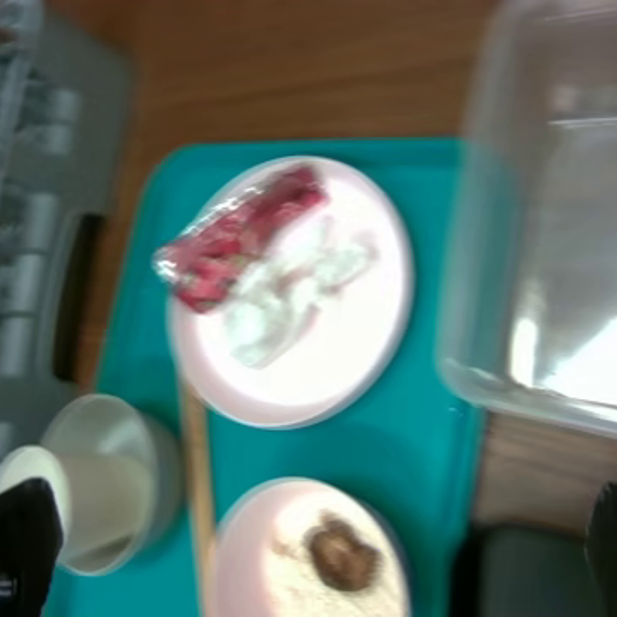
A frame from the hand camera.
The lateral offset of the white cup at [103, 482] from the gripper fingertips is 140 millimeters to the left.
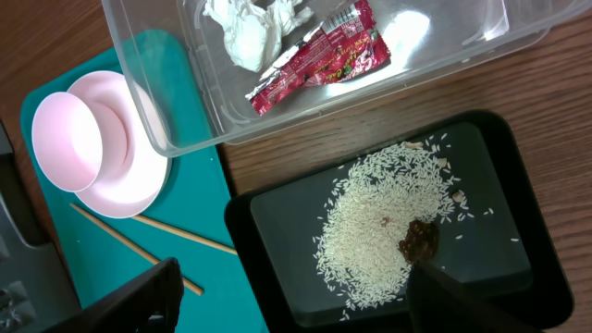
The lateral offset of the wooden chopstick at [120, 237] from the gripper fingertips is 243 millimeters to the left.
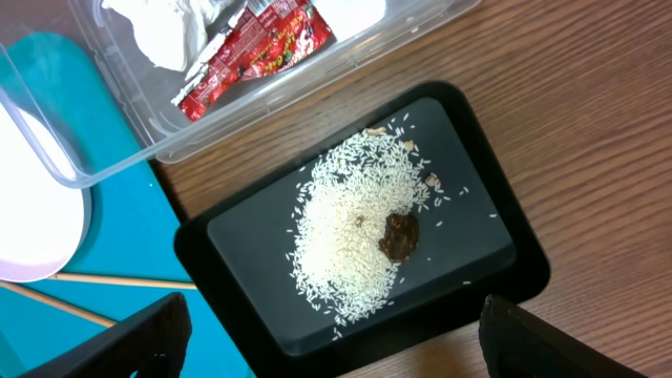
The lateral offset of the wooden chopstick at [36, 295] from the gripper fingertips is 332 millimeters to the left.
